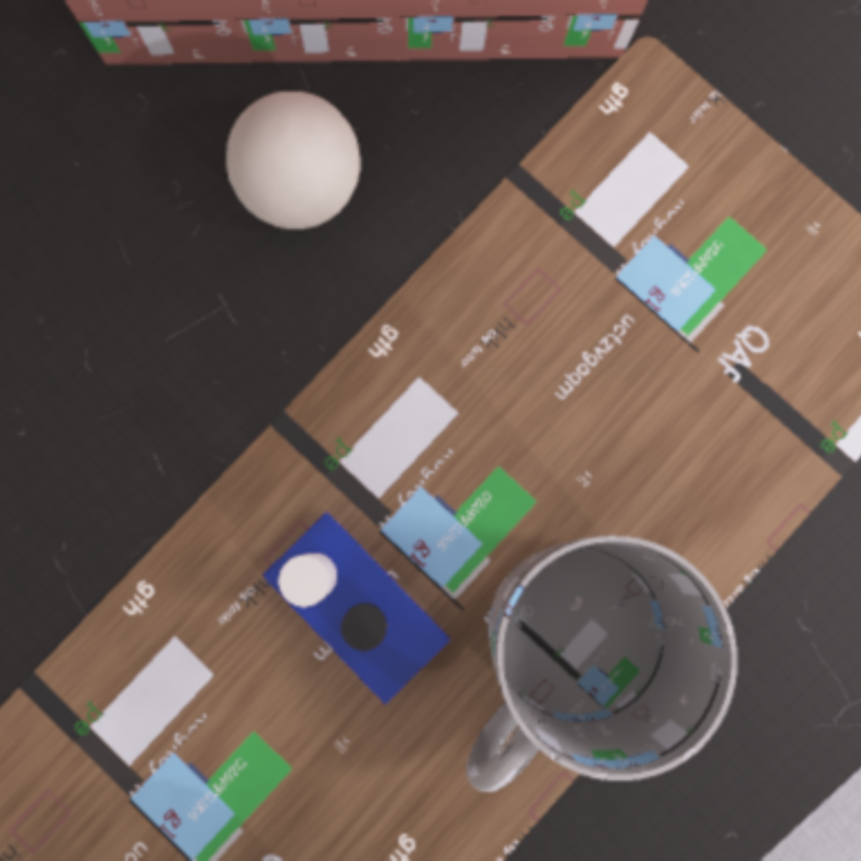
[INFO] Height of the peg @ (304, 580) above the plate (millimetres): 38mm
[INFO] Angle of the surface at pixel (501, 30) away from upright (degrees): 0°
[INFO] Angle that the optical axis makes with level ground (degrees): 84°
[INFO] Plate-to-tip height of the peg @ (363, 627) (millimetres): 8mm
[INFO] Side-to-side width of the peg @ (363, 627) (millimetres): 19mm
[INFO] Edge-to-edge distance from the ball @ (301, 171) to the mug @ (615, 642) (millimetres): 167mm
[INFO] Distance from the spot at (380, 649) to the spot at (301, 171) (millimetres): 200mm
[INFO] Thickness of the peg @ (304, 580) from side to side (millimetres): 19mm
